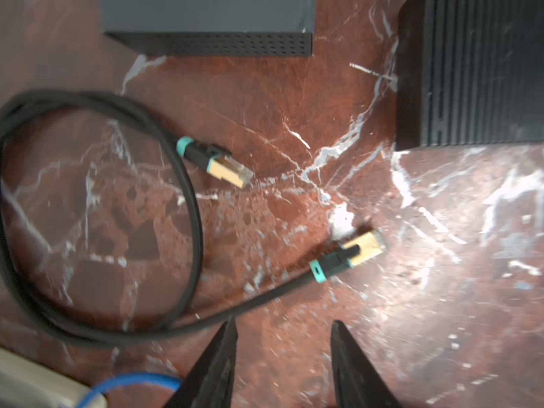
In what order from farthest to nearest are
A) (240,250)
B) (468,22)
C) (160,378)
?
1. (160,378)
2. (240,250)
3. (468,22)

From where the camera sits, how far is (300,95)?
0.13 metres

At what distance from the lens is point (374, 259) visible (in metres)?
0.14

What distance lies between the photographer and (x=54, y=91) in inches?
5.55

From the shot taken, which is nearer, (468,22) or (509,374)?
(468,22)

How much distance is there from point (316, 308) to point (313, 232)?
0.155 feet

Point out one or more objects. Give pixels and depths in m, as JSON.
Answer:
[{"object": "worktop", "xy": [470, 300], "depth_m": 0.129}]

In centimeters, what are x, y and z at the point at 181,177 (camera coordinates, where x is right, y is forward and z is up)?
(-5.0, 13.0, 1.3)

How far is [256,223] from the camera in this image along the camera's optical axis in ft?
0.47

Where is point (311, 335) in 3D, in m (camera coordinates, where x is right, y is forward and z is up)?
(0.026, 0.149, -0.080)

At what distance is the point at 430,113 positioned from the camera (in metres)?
0.10

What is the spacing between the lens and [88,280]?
0.556ft

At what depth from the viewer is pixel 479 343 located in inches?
5.21

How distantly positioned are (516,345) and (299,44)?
0.663ft

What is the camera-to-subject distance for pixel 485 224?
122mm

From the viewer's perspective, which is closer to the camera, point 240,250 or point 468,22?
point 468,22

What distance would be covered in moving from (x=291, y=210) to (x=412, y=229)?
0.233 ft

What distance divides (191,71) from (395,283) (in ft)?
0.55
